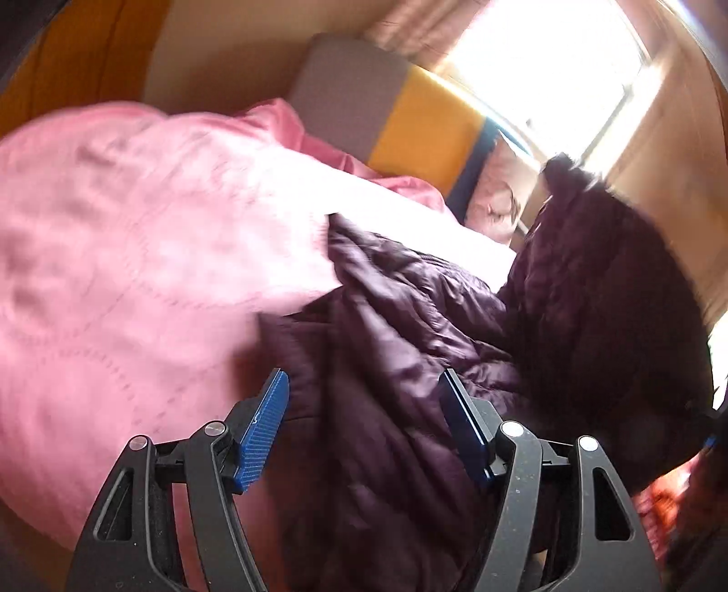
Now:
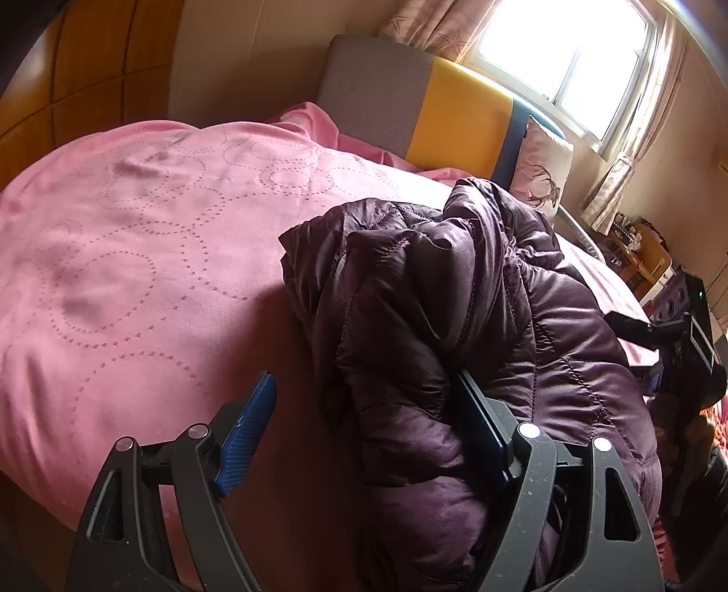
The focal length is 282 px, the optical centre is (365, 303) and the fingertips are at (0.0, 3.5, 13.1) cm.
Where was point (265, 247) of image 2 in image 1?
[203, 250]
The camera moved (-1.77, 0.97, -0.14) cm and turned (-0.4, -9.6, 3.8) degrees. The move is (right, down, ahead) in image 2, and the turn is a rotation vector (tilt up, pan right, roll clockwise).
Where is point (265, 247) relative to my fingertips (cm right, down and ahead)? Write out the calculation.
In image 1: (203, 250)
Lens distortion: too large to triangulate
Estimated depth ≈ 23.5 cm
Right of the camera ≈ -8.9 cm
Down from the camera ≈ -4.9 cm
Offset = (right, down, depth) - fingertips = (-8.9, -4.9, 23.5) - (0.0, 3.5, 13.1) = (-8.9, -8.4, 10.4) cm
Between the fingers? no
